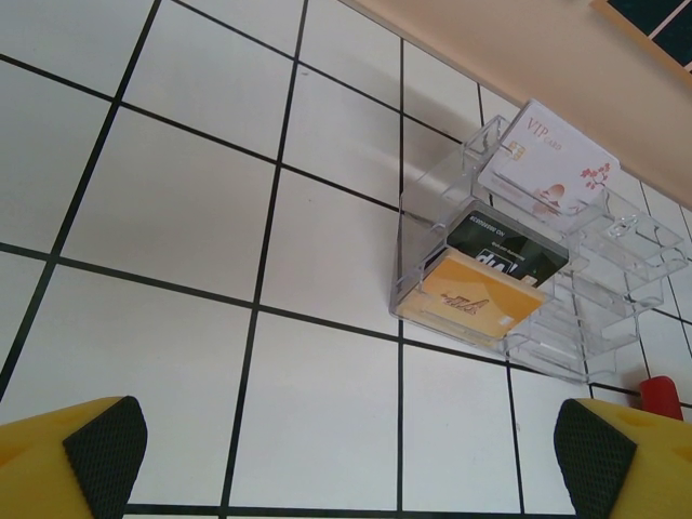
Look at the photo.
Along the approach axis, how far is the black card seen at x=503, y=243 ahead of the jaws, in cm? 18 centimeters.
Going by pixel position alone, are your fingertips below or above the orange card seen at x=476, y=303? Below.
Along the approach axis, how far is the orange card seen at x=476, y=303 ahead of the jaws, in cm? 17 centimeters.
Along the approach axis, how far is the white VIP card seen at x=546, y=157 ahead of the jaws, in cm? 20 centimeters.
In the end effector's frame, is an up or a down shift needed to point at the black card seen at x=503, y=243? Down.
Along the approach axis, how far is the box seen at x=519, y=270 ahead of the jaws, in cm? 18 centimeters.
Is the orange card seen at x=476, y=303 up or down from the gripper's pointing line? Down.
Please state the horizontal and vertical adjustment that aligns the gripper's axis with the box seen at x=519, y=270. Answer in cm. Right by 11 centimeters and down by 6 centimeters.
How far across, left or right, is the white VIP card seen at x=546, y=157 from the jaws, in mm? Right by 125 millimeters.
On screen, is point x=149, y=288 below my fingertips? No.
